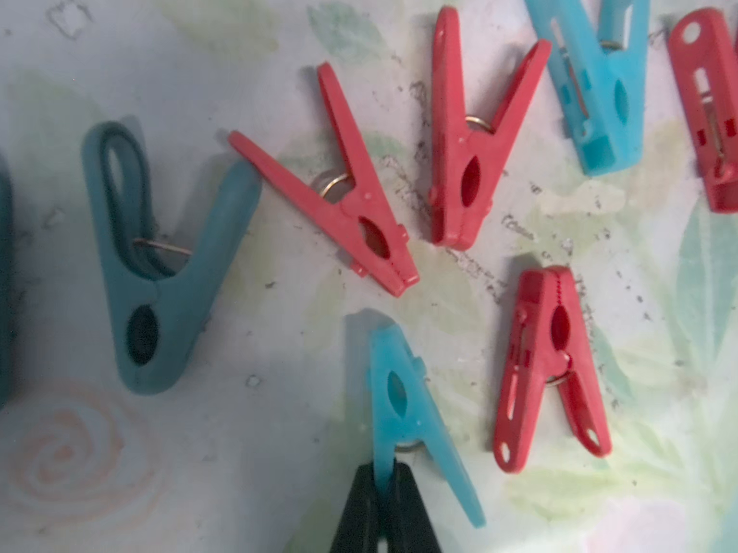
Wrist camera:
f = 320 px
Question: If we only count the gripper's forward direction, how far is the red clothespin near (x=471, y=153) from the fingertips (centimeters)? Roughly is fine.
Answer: 2 cm ahead.

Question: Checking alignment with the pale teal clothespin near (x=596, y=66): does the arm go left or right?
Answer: The pale teal clothespin near (x=596, y=66)? right.

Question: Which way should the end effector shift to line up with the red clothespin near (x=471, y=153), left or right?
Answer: Right, that's it.

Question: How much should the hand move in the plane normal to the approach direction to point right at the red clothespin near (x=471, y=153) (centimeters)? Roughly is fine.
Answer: Move the gripper 2 cm right and 8 cm up.

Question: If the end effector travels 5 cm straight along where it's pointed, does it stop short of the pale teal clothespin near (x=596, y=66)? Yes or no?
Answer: No

